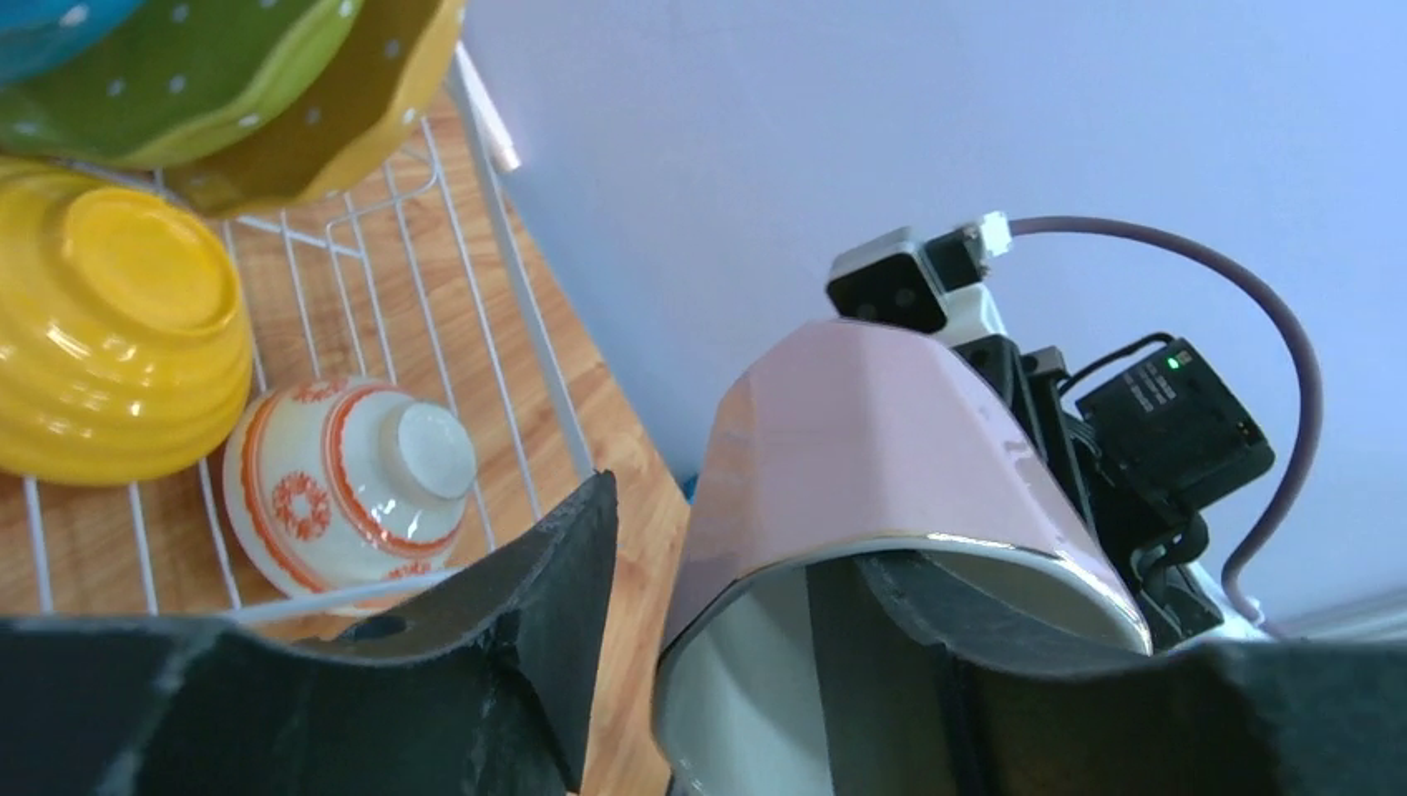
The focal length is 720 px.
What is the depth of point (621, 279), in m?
0.747
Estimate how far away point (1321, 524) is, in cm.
67.6
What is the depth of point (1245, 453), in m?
0.289
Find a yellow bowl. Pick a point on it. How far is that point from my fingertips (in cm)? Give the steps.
Where the fingertips would meet: at (709, 489), depth ≈ 14.9 cm
Yellow bowl: at (125, 319), depth ≈ 22.7 cm
Forward = object depth − fingertip depth = 22.7 − 14.9 = 7.8 cm
Right of the fingertips ≈ -18.8 cm
Down from the fingertips ≈ -4.5 cm
Distance = √(forward² + right² + down²) = √(7.8² + (-18.8)² + (-4.5)²) = 20.8 cm
